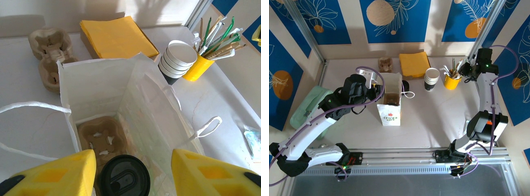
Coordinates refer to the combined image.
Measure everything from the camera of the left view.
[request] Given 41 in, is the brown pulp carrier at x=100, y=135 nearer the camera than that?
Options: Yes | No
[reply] Yes
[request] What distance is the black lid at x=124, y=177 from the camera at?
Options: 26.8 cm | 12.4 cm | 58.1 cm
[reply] 26.8 cm
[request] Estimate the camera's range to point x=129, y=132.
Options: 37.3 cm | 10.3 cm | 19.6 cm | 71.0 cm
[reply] 37.3 cm
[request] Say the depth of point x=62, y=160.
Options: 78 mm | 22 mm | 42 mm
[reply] 78 mm
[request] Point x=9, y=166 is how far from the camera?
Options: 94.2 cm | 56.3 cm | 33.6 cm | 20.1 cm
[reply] 33.6 cm
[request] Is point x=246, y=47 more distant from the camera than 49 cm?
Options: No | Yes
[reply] Yes
